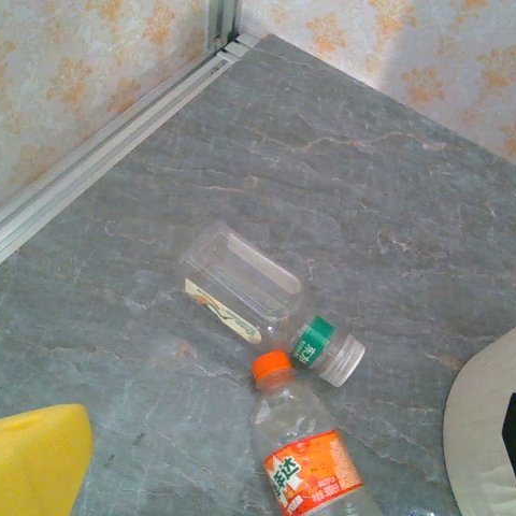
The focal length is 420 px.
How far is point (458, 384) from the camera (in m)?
0.367
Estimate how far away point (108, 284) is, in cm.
36.3
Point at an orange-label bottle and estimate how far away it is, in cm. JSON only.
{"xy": [311, 472], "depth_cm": 27.2}
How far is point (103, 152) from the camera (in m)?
0.445
